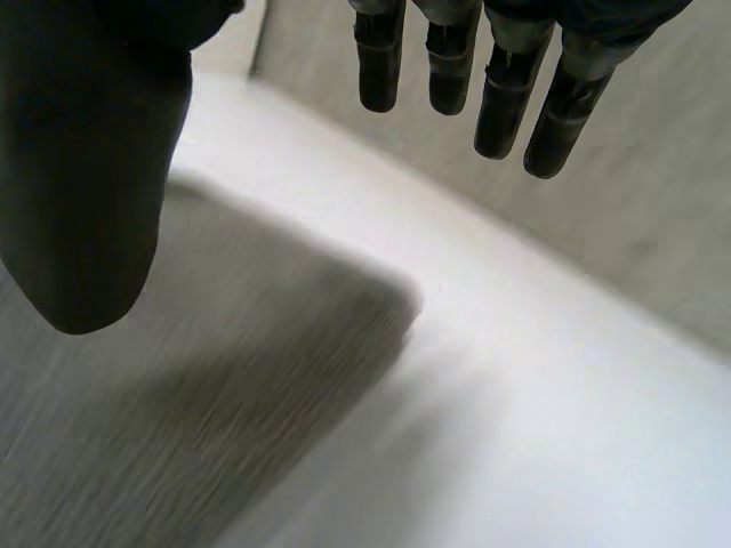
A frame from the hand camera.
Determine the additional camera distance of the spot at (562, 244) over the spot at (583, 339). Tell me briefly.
176 millimetres more distance.
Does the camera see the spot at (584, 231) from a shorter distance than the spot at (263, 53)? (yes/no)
yes
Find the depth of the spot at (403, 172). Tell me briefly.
693 millimetres.
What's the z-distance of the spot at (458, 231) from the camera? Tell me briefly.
571 millimetres, roughly.
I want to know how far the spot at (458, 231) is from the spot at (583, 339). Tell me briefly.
Roughly 199 millimetres.
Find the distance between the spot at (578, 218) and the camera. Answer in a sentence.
Its depth is about 600 millimetres.
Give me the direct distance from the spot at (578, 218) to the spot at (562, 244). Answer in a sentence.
I get 41 millimetres.
